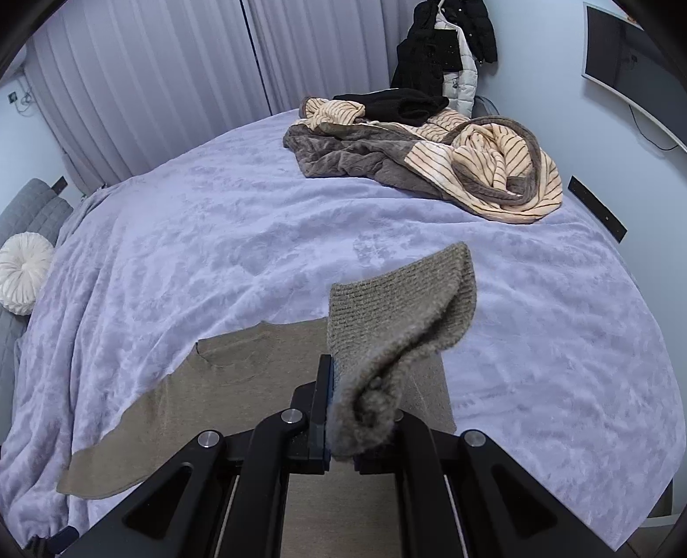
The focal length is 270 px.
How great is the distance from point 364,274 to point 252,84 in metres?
1.407

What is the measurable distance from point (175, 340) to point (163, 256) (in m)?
0.291

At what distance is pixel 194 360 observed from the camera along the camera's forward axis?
1.301 feet

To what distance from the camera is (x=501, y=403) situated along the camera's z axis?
30.3 centimetres

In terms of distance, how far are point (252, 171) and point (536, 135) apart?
1.488 metres

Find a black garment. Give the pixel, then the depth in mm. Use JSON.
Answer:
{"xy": [390, 104], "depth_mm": 732}

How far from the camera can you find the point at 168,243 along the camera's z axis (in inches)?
24.84

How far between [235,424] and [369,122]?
0.852 m

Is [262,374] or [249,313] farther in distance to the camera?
[249,313]

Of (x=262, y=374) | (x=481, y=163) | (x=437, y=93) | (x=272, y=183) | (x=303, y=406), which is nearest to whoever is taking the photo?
(x=303, y=406)

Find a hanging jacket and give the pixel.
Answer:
(442,44)

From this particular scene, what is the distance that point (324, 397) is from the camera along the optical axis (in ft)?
0.272

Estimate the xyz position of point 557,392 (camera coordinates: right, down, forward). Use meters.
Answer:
(0.328, 0.165, 0.284)

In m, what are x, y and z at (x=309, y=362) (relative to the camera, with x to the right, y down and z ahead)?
(-0.051, 0.123, 0.382)

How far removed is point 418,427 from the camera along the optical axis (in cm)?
6.8

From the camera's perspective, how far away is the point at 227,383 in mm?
373

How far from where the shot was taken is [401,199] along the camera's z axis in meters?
0.537

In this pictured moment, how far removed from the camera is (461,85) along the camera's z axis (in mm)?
1089
